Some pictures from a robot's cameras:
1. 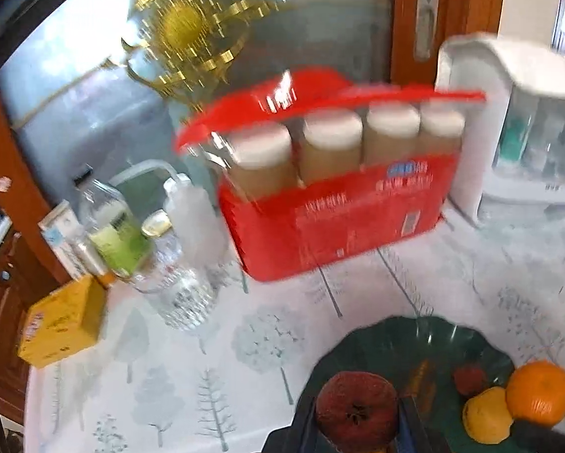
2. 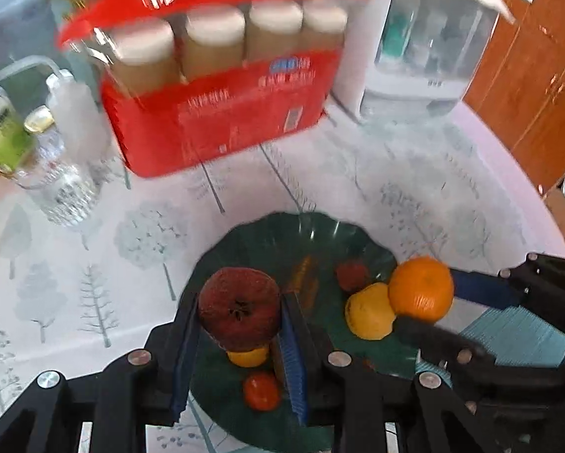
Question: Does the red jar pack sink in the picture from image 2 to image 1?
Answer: yes

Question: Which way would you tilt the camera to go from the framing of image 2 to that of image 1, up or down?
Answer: up

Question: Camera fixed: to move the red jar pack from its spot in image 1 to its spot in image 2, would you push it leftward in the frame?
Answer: yes

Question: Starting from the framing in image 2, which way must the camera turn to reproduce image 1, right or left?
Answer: left

